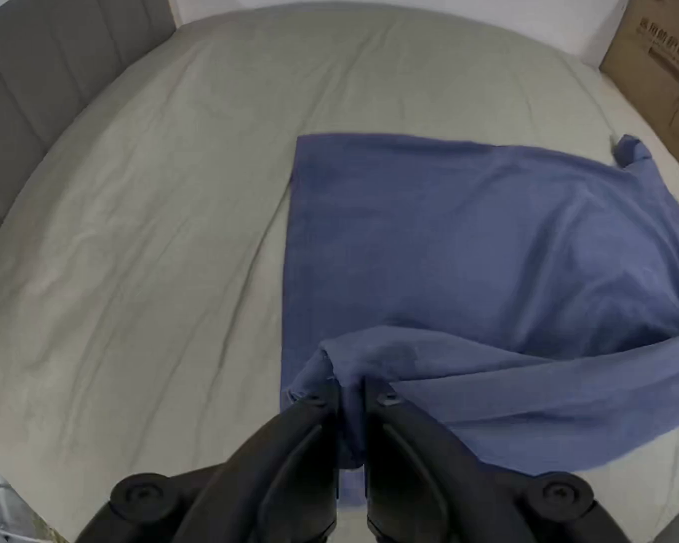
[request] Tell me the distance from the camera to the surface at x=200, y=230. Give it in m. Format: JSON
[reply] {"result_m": 0.221}
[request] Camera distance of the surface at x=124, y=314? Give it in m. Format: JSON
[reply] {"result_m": 0.189}
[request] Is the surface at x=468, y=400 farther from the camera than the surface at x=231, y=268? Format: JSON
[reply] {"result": false}
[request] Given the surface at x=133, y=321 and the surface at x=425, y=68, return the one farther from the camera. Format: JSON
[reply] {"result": "surface at x=425, y=68"}
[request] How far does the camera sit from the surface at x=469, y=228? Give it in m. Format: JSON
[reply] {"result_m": 0.217}
